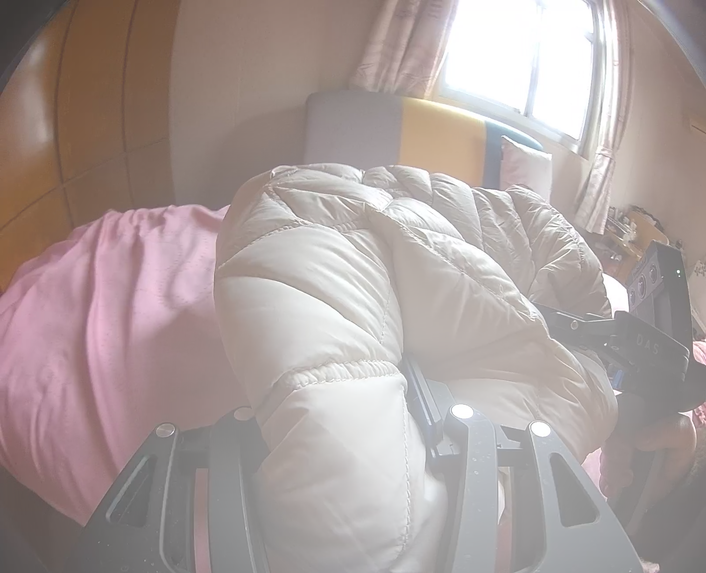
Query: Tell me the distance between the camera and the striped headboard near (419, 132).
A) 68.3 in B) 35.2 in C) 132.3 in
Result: B)
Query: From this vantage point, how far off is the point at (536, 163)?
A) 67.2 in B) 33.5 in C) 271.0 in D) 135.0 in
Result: B)
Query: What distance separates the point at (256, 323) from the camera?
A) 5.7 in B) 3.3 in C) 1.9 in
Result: B)
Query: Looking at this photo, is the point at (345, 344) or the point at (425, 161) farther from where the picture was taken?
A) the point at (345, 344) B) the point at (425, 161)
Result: B)
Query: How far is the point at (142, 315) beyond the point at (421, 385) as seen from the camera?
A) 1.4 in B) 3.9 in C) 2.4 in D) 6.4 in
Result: D)
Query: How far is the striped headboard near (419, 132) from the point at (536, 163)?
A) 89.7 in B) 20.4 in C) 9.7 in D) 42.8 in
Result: B)
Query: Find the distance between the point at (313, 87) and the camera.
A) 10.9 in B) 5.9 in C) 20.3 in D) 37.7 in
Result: D)
